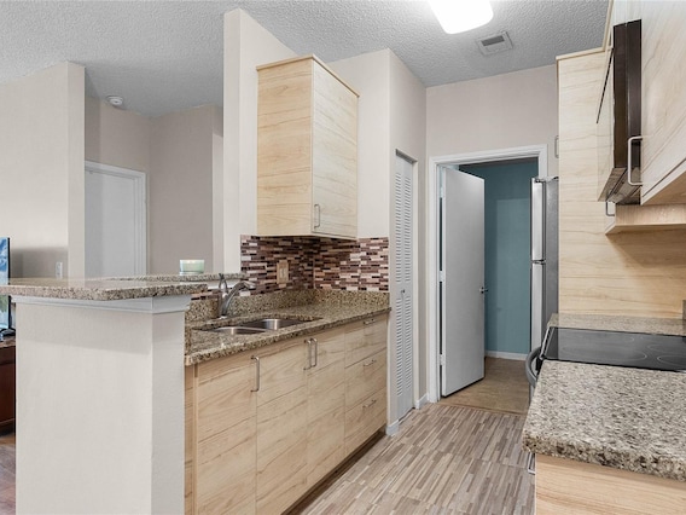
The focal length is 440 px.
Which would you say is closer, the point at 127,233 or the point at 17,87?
the point at 17,87

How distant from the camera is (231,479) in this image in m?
1.62

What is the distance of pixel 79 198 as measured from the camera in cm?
338

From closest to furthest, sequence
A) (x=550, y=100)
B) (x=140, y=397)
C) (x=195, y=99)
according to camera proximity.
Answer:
(x=140, y=397) → (x=550, y=100) → (x=195, y=99)

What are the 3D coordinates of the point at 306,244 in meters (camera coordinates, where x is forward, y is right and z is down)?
(3.23, -0.27, -0.09)

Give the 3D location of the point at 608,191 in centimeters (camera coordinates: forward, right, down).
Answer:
(158, 96, -24)

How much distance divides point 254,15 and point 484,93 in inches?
73.2

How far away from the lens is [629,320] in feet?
6.71

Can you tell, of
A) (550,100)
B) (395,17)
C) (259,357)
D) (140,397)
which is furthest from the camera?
(550,100)

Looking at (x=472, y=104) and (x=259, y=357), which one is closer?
(x=259, y=357)

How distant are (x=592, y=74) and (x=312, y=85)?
1.44m

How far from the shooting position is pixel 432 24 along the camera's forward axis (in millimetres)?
2645

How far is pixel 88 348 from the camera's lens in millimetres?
1434

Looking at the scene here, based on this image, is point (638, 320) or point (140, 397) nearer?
point (140, 397)

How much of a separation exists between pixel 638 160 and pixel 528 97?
8.05ft

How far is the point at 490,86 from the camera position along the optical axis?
3400 millimetres

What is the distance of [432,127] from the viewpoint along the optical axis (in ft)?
12.0

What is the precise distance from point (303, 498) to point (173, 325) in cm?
131

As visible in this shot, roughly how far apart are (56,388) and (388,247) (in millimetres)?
2021

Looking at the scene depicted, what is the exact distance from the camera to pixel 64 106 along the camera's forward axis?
332cm

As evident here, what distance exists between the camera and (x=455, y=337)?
379cm

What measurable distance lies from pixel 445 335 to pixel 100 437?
9.16 feet

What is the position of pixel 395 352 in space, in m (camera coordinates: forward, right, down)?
(3.10, 0.37, 0.67)
